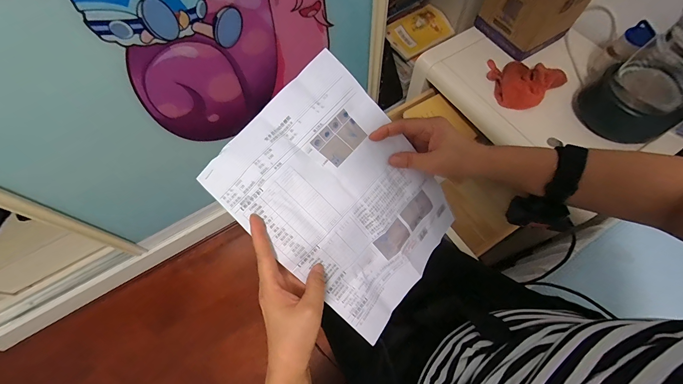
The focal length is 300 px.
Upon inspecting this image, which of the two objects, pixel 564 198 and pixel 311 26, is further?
pixel 311 26

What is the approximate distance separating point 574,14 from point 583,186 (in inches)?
28.26

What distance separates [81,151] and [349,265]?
2.522 ft

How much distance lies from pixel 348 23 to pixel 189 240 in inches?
34.19

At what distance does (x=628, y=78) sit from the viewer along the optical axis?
26.64 inches

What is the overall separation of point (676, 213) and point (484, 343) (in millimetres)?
244

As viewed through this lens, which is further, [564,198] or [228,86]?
[228,86]

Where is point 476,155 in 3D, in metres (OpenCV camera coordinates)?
(0.153, -0.041, 0.344)

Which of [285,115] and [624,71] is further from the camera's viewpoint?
[624,71]

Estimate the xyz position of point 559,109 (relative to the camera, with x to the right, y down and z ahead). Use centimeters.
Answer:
(53.3, -20.1, 74.3)

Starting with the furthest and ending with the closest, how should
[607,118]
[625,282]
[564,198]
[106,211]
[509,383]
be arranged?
1. [106,211]
2. [607,118]
3. [625,282]
4. [564,198]
5. [509,383]

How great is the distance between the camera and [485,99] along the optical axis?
2.495ft

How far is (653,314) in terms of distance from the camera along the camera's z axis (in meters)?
0.56

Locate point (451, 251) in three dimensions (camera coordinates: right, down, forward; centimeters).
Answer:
(22.1, 12.0, 61.1)

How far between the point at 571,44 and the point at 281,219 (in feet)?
3.27

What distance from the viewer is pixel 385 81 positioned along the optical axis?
1211 mm

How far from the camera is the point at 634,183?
12.89 inches

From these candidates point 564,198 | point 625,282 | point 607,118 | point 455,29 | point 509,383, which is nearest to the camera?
point 509,383

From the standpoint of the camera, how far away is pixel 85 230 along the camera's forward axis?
77.3cm

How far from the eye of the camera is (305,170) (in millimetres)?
335

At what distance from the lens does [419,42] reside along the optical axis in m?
1.28

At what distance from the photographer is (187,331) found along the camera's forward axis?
98.5cm

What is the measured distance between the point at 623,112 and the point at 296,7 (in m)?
0.72
